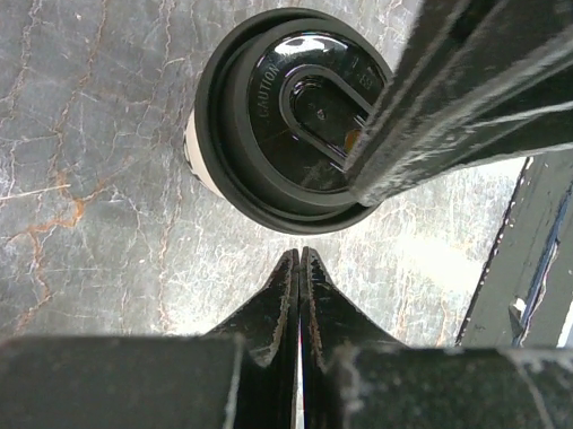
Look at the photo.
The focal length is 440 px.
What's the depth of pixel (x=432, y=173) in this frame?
4.9 inches.
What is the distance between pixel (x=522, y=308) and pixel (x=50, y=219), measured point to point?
14.8 inches.
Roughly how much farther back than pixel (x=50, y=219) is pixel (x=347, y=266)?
2.9 inches.
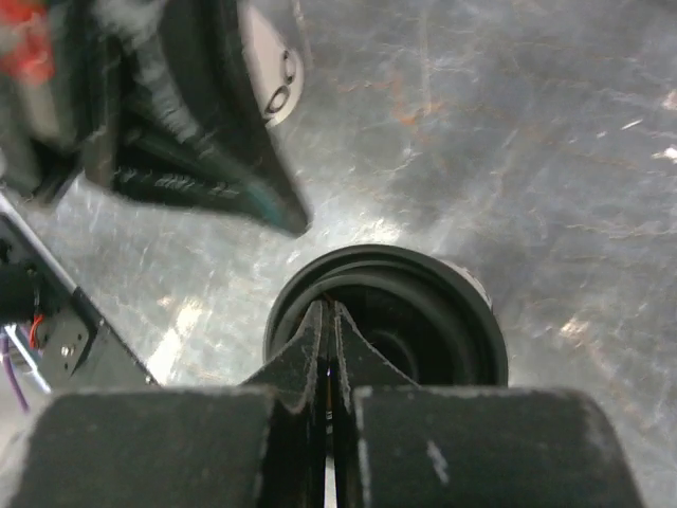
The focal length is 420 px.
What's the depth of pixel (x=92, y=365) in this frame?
15.7 inches.
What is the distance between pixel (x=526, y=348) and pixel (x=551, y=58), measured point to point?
6.2 inches.
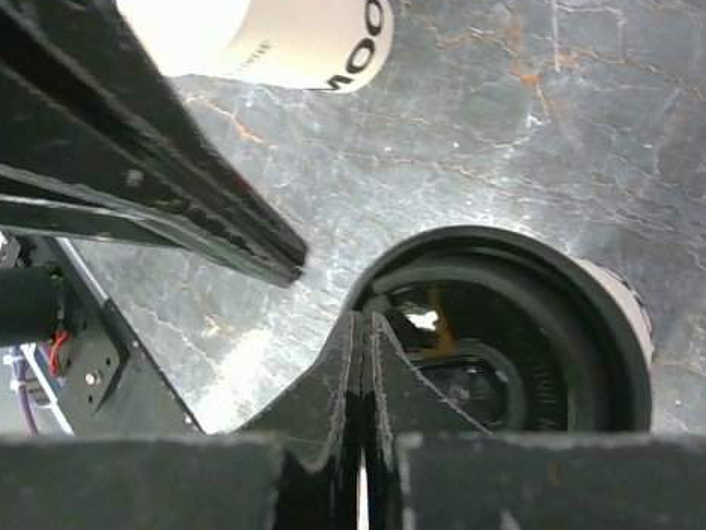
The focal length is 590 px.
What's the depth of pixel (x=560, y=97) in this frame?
10.0 inches.
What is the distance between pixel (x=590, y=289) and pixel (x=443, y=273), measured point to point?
1.4 inches.
